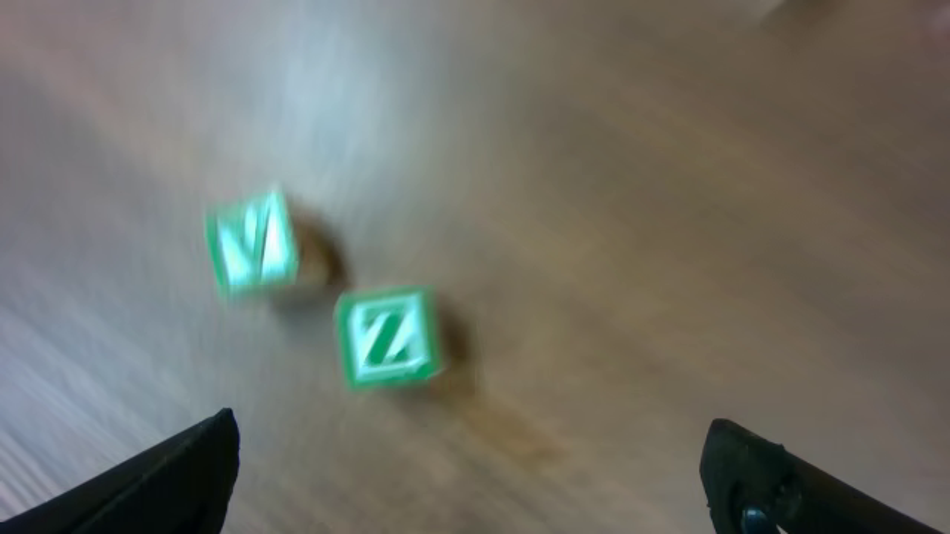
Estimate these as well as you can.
1. is the cube at column 388, row 333 thinner than 0.5 in across
(A) Yes
(B) No
B
2. How far does the camera sit from the cube at column 388, row 333?
(A) 8.5 in
(B) 6.0 in
(C) 12.2 in
(D) 17.3 in
B
